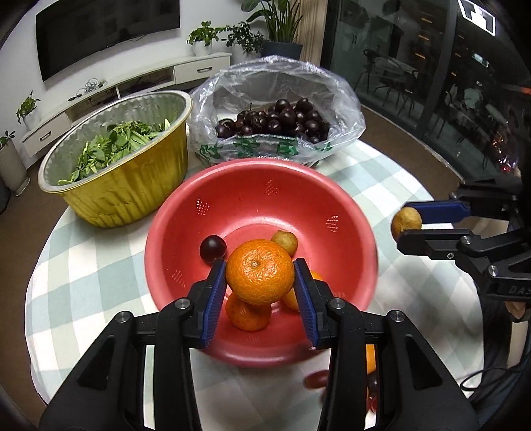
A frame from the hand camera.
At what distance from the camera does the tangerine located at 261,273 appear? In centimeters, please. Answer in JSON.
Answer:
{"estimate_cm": 10.3}
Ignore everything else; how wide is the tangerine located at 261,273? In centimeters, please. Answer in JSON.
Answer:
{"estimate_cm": 3.8}
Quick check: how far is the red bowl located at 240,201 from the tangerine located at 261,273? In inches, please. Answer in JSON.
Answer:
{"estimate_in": 5.5}
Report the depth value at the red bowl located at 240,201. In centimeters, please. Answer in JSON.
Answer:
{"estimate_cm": 23.4}
